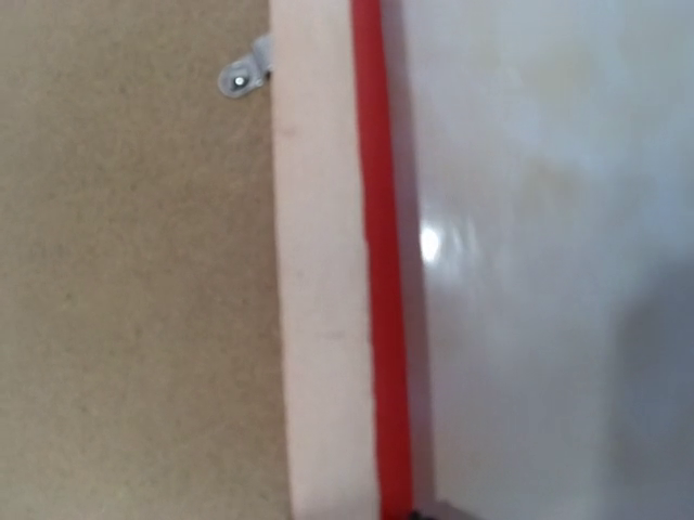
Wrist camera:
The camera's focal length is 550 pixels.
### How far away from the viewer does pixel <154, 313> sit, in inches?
Roughly 4.5 in.

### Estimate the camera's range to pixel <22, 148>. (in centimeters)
Somewhere near 13.1 cm.

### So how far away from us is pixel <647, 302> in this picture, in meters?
It's about 0.084 m away.

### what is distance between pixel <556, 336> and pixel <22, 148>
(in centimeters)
It's about 13.3 cm.

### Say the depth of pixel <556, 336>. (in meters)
0.089 m from the camera.

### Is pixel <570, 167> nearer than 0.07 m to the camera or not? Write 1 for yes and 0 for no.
0

